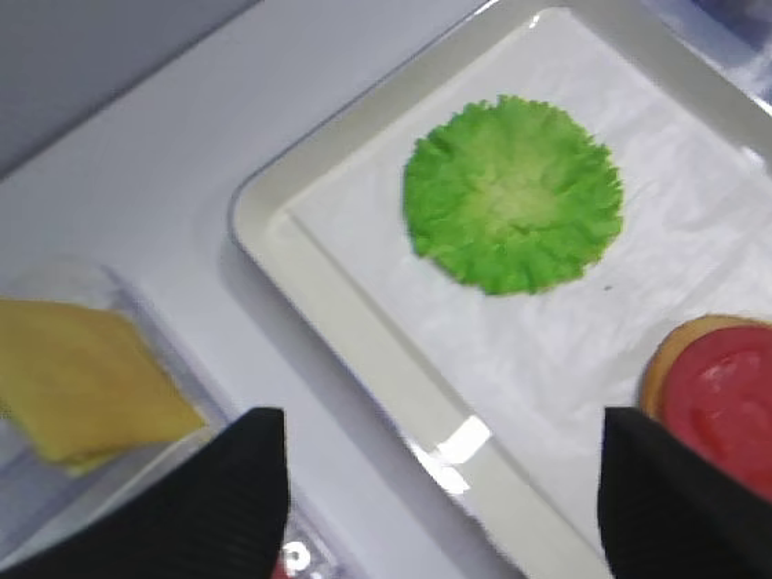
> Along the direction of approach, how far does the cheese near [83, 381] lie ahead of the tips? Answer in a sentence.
The approach-axis offset between the TCP and the cheese near [83, 381] is 14 cm.
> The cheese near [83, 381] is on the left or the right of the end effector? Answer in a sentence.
To reach the cheese near [83, 381], the hand has to go left.
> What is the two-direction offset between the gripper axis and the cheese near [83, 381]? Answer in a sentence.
The gripper should go 15 cm to the left and 6 cm down.
